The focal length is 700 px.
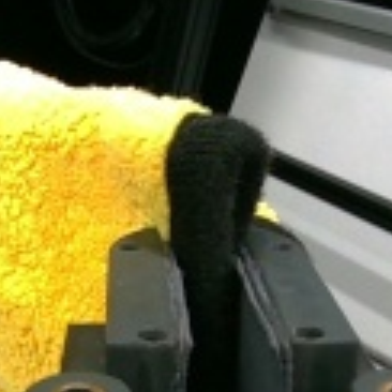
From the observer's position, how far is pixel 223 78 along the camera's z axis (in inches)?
55.62

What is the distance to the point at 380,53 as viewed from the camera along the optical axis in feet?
4.576

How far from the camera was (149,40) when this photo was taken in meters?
1.448

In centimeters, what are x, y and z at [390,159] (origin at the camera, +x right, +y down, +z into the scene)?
(37.2, -6.9, 139.6)

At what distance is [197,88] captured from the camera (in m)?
1.382

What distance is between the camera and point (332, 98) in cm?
147.0

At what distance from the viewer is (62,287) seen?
11.5 cm

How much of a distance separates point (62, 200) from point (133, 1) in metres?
1.376

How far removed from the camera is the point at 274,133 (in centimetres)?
157.0

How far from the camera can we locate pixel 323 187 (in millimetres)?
1155

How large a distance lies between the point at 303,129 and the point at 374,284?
354 mm

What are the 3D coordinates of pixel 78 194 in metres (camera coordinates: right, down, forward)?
(-0.019, 0.000, 0.113)

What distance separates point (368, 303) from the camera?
1.452m

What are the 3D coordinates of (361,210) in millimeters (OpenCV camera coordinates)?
(254, 24, 1110)

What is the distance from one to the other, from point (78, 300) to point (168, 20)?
1.290 metres
